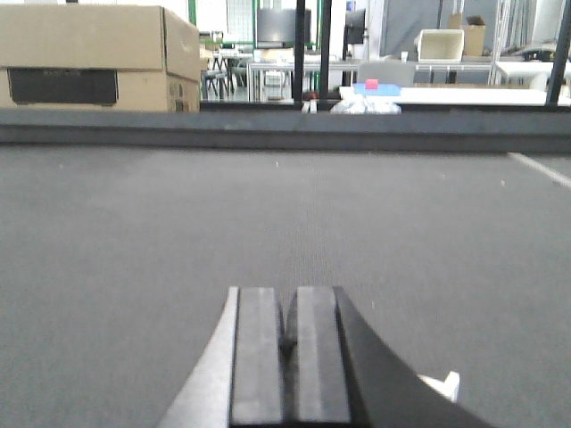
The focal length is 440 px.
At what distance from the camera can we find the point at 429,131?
3.013 feet

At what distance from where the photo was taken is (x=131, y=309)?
0.400 meters

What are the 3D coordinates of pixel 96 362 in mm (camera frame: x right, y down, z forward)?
(-142, 123, 333)

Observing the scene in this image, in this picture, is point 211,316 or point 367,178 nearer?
point 211,316

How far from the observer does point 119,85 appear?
95.9 cm

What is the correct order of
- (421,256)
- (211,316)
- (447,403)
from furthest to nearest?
(421,256), (211,316), (447,403)

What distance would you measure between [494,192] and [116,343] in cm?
59.8

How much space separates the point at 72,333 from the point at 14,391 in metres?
0.068

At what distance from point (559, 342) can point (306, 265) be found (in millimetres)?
237

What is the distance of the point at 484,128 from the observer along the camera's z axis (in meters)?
0.913

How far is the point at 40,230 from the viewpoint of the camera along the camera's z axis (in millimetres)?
563

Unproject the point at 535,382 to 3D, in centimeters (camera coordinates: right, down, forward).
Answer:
(17.8, 13.1, 31.4)

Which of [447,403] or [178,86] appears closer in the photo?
[447,403]

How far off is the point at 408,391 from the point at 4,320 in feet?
1.354

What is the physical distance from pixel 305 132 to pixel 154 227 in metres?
0.462

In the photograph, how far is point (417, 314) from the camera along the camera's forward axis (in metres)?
0.394

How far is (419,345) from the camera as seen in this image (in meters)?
0.353

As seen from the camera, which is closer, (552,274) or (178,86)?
(552,274)

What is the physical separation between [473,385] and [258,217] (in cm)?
35.9

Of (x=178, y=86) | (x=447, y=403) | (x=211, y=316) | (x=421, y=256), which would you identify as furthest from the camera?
(x=178, y=86)

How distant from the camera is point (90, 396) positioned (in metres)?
0.302

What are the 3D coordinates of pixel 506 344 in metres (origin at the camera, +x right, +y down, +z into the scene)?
(0.177, 0.116, 0.354)

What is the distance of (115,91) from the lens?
0.964 m
